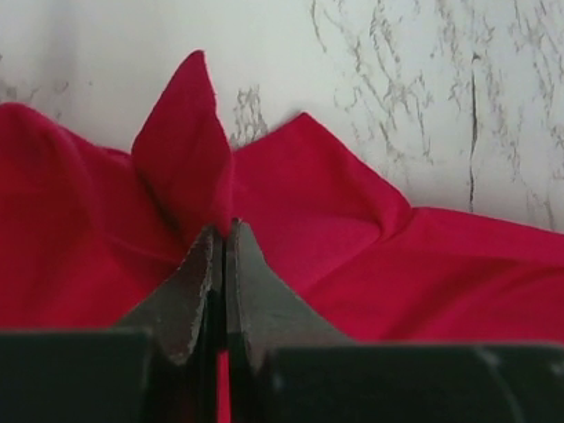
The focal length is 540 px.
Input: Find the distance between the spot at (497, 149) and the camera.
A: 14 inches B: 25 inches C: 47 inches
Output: A: 14 inches
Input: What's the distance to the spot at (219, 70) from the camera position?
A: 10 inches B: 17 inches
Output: A: 10 inches
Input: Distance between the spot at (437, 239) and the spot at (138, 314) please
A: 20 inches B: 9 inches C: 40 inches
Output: B: 9 inches
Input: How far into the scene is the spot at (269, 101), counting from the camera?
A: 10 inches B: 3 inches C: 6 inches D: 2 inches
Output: A: 10 inches
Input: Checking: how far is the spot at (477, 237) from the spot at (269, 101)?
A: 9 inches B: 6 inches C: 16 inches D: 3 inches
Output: B: 6 inches
